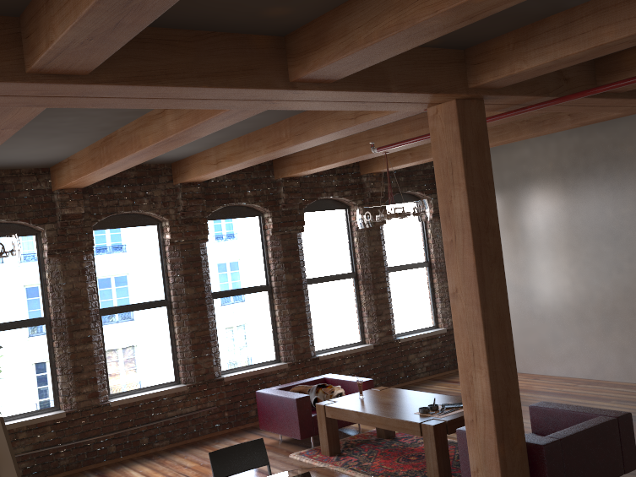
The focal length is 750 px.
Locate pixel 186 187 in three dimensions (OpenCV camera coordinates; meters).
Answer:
(-1.59, -0.61, 9.00)

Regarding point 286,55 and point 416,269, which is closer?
point 286,55

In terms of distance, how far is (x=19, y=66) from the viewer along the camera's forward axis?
342cm

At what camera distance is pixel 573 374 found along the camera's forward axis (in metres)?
10.2

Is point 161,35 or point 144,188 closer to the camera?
point 161,35

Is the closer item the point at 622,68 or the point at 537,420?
the point at 622,68

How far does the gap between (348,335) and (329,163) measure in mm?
2913

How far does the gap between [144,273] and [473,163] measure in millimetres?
5033

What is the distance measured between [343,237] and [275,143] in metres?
3.86

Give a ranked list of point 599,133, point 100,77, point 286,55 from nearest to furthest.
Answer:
point 100,77 → point 286,55 → point 599,133

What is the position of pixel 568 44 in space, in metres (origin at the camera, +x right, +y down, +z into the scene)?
(1.48, -1.15, 4.46)

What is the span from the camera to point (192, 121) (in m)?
5.32

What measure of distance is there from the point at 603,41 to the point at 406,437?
5045mm

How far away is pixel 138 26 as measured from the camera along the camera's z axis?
296cm

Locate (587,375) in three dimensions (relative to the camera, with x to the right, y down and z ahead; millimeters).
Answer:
(3588, 1822, 10070)

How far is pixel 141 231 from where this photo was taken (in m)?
9.07

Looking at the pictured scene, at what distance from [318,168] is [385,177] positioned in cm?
214

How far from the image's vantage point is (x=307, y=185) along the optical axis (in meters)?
10.2

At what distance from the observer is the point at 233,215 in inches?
385

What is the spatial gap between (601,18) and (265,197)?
607 centimetres

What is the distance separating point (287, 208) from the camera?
32.6 feet

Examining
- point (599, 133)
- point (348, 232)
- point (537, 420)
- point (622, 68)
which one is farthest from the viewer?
point (348, 232)

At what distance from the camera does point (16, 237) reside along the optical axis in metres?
5.84
